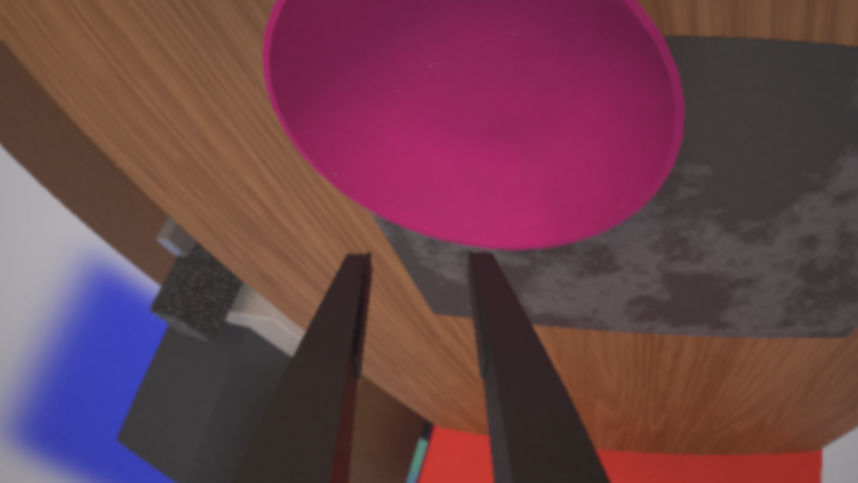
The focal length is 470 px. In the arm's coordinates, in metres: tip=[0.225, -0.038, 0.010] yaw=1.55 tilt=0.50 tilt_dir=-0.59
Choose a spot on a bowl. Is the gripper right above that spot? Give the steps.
Bowl: at (474, 82)
Spot straight below the gripper: (471, 97)
Gap right in the image ≈ 0.001 m
Gap up in the image ≈ 0.008 m
Image right, in the arm's axes = (cos(yaw), sin(yaw)) = (cos(1.55), sin(1.55)) = (0.021, 1.000)
Image up, in the arm's axes = (-sin(yaw), cos(yaw)) = (-1.000, 0.021)
Move = gap right × image right + gap up × image up = 0.001 × (0.021, 1.000) + 0.008 × (-1.000, 0.021) = (-0.008, 0.001) m
Target = tip + move = (0.225, -0.038) + (-0.008, 0.001) = (0.217, -0.037) m
Distance to move = √((-0.008)² + 0.001²) = 0.008 m
Lined up (within 0.02 m)? 0.008 < 0.02, so yes
